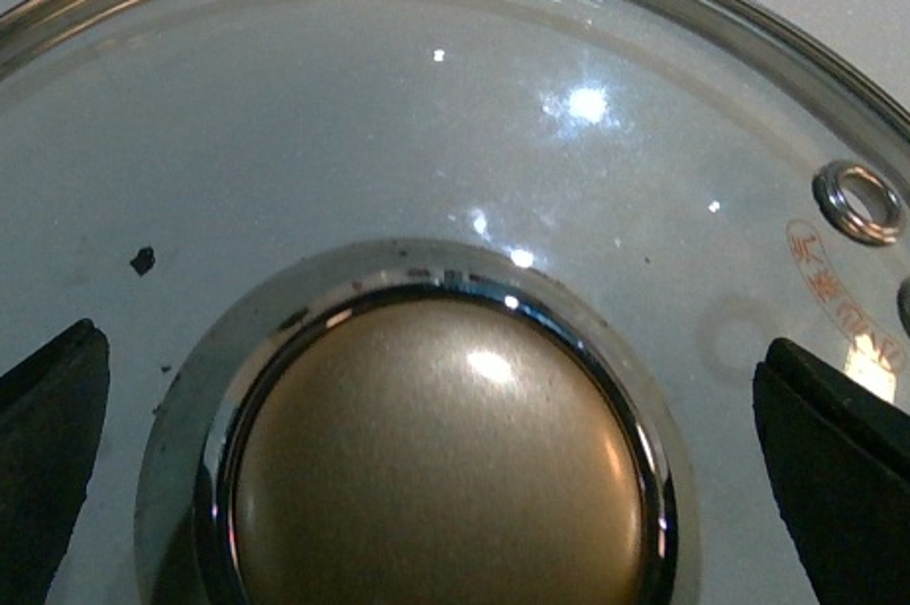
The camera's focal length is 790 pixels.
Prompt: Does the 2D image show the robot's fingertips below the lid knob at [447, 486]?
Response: no

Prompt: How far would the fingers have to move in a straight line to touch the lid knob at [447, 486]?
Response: 1.0 in

